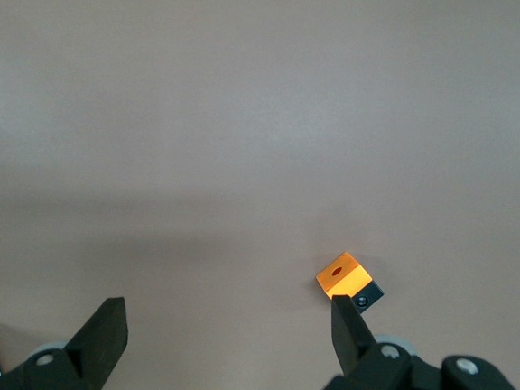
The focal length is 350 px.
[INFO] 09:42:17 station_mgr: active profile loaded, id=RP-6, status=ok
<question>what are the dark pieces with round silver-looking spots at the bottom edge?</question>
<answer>They look like the gripper's two fingers.</answer>
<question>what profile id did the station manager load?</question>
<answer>It loaded profile RP-6.</answer>
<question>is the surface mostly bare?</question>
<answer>Yes, most of the surface is empty.</answer>
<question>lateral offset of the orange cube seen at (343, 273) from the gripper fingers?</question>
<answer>right: 16.2 cm</answer>
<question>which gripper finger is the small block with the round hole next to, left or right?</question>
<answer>It's next to the tip of the right finger.</answer>
